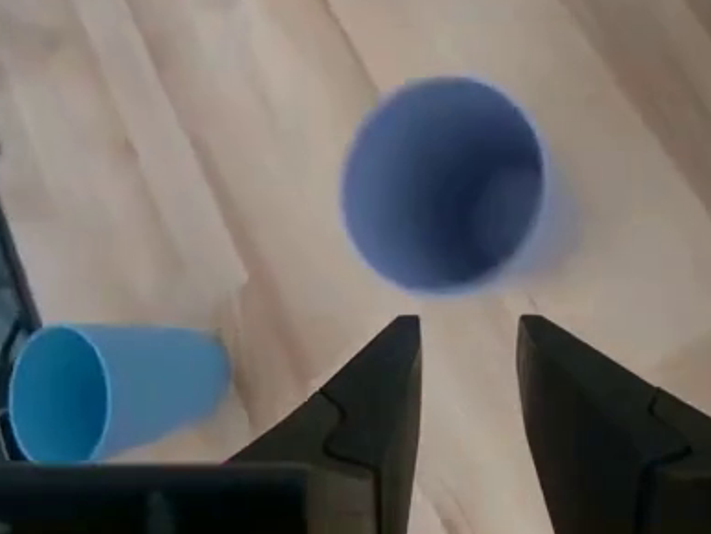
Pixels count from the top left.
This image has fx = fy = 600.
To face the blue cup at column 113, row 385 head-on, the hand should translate 0.16 m to the left and 0.12 m down.
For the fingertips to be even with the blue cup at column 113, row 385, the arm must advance 0.16 m.
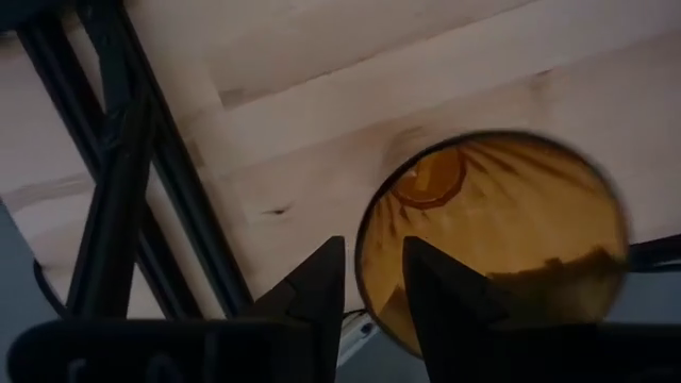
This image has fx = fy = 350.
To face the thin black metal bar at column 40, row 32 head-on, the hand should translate 0.23 m to the left and 0.08 m up.
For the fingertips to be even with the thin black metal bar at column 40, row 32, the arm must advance 0.18 m.
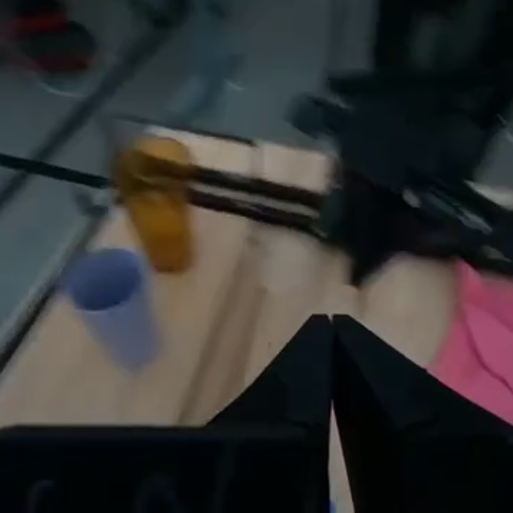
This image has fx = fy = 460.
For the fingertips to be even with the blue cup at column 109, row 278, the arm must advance 0.33 m.
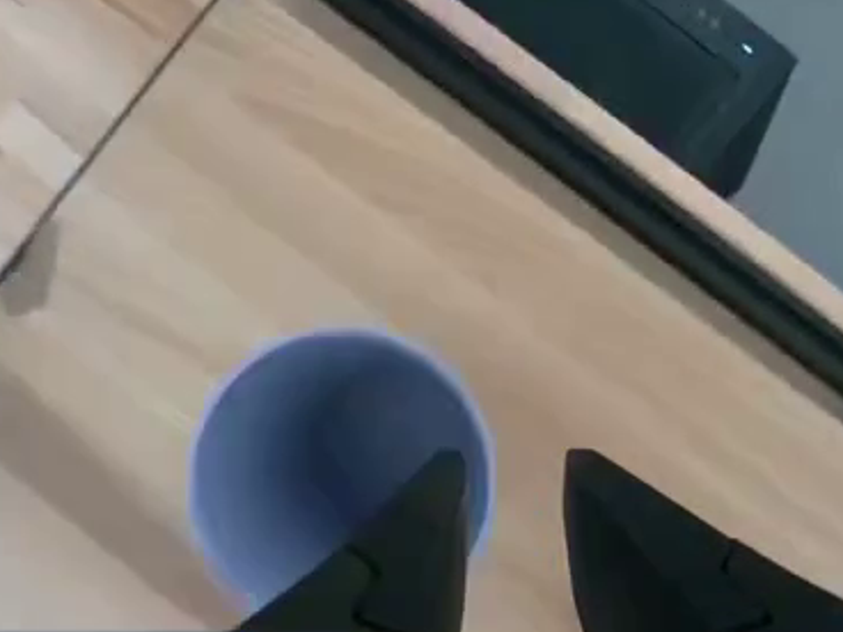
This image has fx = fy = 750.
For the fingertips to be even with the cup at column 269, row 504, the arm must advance 0.09 m.
